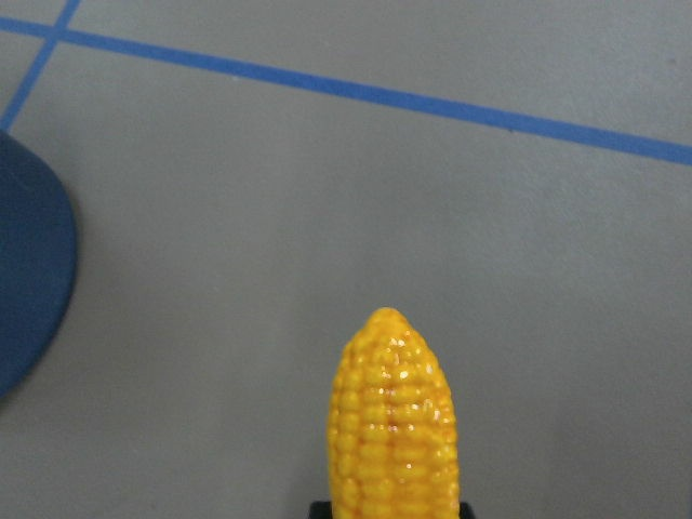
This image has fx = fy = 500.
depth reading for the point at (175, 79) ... 31.2 cm
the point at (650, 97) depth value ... 26.1 cm
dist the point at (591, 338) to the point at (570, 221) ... 5.8 cm
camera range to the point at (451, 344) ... 23.5 cm
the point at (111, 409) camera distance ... 24.6 cm
